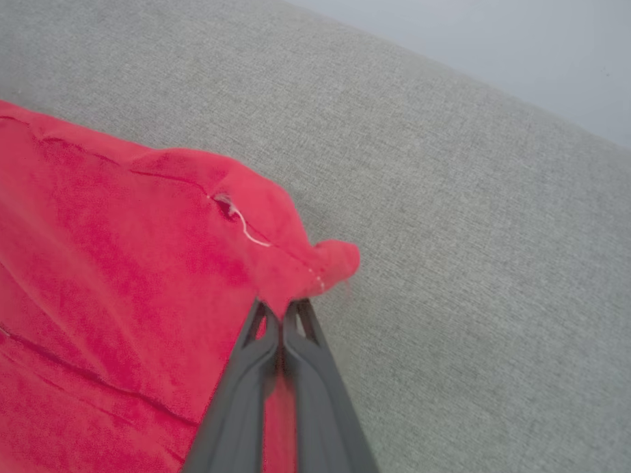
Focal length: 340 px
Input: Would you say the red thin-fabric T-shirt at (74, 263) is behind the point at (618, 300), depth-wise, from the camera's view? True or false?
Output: false
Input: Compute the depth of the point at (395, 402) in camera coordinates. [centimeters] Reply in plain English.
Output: In this image, the depth of the point at (395, 402) is roughly 18.2 cm.
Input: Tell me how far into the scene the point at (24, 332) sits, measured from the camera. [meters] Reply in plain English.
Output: Along the camera's viewing axis, the point at (24, 332) is 0.160 m out.
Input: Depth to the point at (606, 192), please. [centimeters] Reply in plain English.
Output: The range from the camera to the point at (606, 192) is 25.2 cm.
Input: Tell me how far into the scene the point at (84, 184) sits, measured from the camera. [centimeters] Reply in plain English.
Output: Relative to the camera, the point at (84, 184) sits at a depth of 17.8 cm.
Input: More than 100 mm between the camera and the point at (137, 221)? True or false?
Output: true
